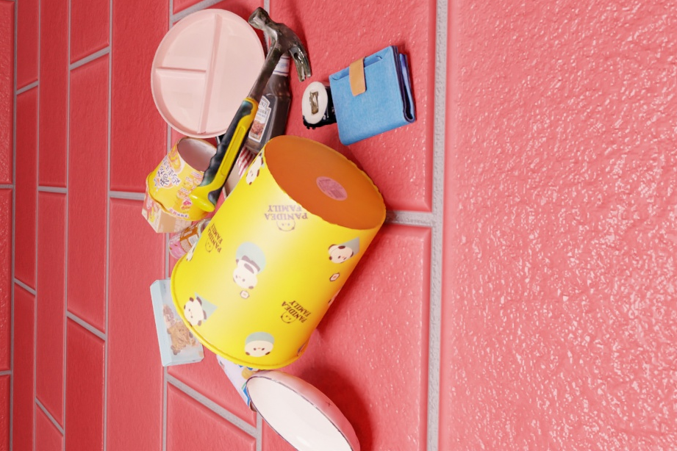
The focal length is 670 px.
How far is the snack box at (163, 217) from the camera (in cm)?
141.4
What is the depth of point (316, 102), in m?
0.98
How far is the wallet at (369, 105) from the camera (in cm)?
90.5
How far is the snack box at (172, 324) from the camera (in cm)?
138.1
